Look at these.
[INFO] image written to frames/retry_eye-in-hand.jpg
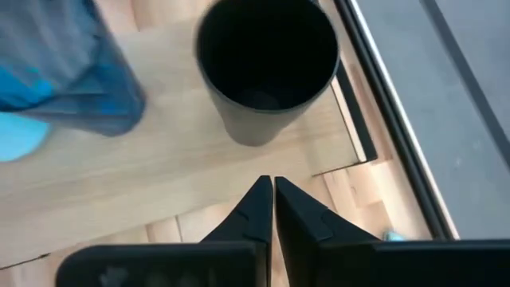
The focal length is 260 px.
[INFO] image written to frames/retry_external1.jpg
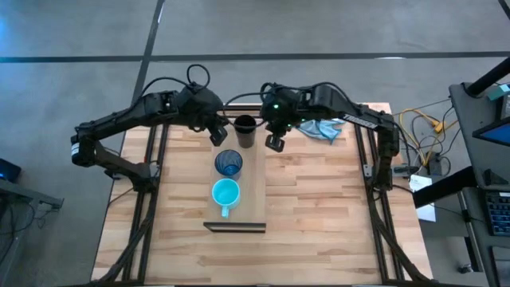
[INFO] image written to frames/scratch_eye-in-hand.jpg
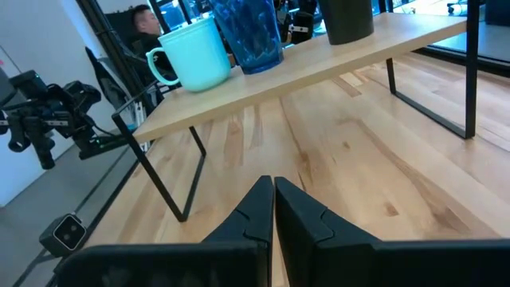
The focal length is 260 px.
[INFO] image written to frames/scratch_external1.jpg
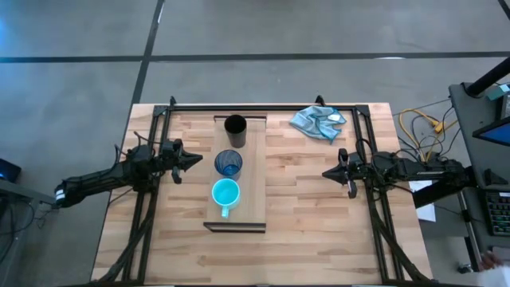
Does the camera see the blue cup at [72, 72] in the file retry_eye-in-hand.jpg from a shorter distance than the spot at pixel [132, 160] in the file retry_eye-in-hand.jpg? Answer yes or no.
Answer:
yes
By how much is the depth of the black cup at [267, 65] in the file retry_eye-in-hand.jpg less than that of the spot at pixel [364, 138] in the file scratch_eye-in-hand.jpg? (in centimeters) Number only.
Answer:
19.6
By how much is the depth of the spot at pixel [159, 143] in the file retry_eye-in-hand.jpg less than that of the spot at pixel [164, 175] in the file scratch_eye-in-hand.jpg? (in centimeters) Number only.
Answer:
28.1
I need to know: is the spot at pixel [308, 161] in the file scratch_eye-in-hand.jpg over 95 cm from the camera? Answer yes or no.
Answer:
no
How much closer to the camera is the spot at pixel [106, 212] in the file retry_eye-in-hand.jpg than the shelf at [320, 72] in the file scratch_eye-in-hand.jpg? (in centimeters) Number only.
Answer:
4.9
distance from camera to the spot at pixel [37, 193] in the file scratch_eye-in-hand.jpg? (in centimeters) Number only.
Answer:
307.0
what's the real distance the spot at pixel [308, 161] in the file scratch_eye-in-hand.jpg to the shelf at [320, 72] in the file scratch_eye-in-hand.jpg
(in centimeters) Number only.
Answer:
16.1
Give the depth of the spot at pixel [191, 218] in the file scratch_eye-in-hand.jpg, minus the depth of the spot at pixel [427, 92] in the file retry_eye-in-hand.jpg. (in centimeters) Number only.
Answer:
-96.1
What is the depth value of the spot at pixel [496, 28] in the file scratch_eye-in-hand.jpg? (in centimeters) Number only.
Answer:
263.0
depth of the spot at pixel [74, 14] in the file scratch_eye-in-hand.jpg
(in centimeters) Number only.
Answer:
325.8
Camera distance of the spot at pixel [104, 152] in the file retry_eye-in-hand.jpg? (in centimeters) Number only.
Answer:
24.5
